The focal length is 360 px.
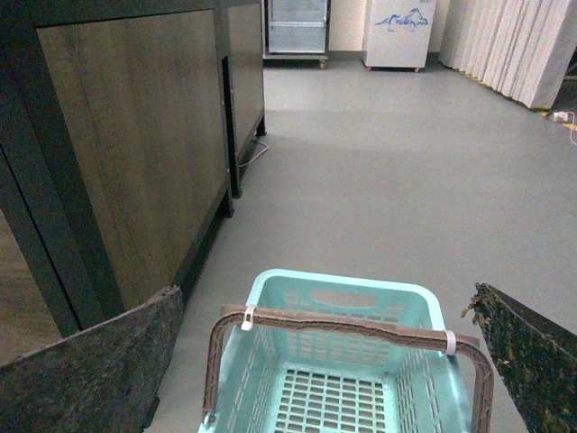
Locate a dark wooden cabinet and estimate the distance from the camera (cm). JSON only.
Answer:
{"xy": [136, 135], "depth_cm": 52.2}

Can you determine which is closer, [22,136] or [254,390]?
[22,136]

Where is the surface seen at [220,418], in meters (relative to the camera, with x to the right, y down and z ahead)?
(-0.074, 0.215, 0.391)

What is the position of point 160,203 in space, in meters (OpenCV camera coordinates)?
(-0.216, -0.030, 0.607)

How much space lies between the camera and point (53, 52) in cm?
34.4

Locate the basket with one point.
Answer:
[347,302]

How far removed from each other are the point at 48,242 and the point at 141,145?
7.98 inches

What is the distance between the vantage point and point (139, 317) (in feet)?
0.260

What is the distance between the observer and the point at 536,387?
0.077m

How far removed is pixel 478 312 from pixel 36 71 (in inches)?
15.46

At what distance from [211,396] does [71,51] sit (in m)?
0.388

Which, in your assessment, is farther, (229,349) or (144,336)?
(229,349)

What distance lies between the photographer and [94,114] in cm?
41.4

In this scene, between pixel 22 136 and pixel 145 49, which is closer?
pixel 22 136

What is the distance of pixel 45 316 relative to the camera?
47.0 cm

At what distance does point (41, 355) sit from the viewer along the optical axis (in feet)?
0.211

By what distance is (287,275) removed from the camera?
588 mm

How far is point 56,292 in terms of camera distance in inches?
17.02

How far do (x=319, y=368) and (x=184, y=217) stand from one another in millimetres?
389
